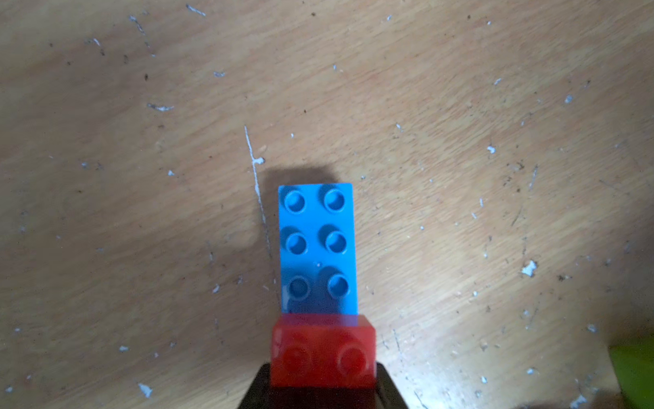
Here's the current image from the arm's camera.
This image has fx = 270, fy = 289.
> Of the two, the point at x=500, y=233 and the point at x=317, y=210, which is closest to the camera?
point at x=317, y=210
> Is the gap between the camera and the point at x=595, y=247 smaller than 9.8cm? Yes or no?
no
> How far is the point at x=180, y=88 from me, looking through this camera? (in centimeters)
13.5
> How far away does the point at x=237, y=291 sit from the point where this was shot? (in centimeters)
12.5
